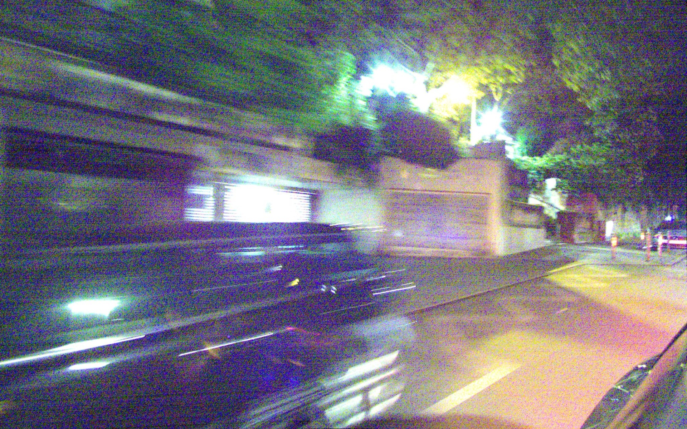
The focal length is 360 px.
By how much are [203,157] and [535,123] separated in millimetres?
29150

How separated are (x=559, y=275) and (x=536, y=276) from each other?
0.68 metres

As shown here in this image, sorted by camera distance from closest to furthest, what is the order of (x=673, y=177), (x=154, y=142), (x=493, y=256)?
1. (x=154, y=142)
2. (x=493, y=256)
3. (x=673, y=177)

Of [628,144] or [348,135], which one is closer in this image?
[348,135]

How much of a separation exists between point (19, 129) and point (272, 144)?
13.4ft

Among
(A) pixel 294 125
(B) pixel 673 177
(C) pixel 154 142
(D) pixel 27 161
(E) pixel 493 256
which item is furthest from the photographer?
(B) pixel 673 177

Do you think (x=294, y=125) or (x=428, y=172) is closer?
(x=294, y=125)

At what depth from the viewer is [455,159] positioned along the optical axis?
39.0 ft

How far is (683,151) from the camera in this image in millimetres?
29642

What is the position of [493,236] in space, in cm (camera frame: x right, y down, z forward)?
(520, 84, 1195)

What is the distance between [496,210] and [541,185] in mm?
14770

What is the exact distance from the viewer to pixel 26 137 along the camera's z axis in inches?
284

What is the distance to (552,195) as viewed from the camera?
75.4ft

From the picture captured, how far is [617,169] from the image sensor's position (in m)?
18.3

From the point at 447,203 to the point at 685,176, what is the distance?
2818cm

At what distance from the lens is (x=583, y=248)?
14211mm

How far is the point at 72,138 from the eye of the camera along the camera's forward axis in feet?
20.3

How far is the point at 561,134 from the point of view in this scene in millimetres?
25210

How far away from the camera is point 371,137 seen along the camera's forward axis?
1339 cm

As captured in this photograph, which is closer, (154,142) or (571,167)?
(154,142)

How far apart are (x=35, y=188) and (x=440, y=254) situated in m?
10.6

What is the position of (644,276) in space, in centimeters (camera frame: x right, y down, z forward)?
(757, 157, 878)

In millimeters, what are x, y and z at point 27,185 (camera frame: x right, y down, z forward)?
(-5124, -399, 5836)
